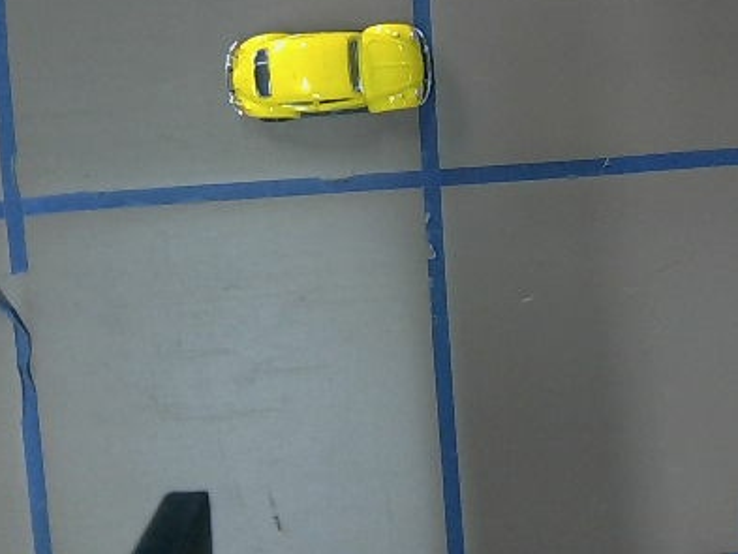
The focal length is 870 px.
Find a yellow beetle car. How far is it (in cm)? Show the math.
Pixel: (320, 74)
Edge pixels: (227, 80), (429, 64)
Size in the image = √((429 − 227)² + (80 − 64)²) = 203 px
True size ≈ 11.2 cm
Depth = focal length × true size / size in the image = 870 × 11.2 / 203 = 48.0 cm
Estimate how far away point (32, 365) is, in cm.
50.4
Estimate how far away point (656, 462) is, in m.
0.509
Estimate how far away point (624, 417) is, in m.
0.508
